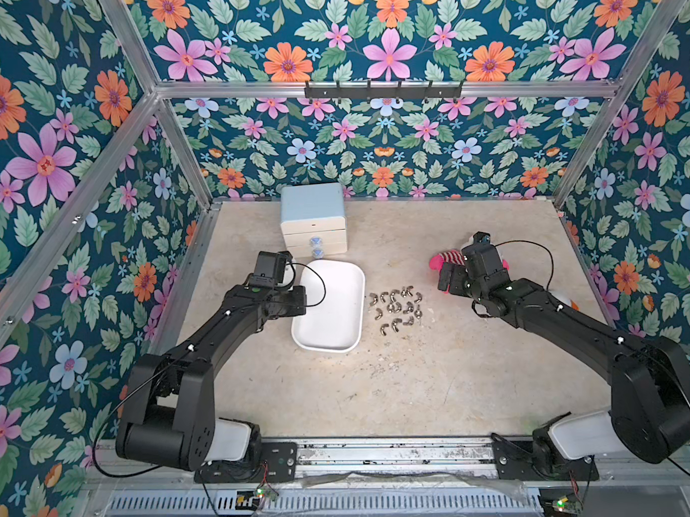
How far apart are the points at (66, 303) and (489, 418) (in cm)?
89.8
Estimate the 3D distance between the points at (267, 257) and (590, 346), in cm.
55.2
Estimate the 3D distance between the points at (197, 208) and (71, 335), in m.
0.584
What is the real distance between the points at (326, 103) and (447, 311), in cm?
64.7
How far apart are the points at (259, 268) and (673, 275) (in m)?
0.902
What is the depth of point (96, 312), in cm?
78.7
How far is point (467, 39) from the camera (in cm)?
86.7
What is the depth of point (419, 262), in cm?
106.7
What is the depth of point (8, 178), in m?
0.590
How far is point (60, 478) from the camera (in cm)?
68.3
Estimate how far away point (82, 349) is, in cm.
74.7
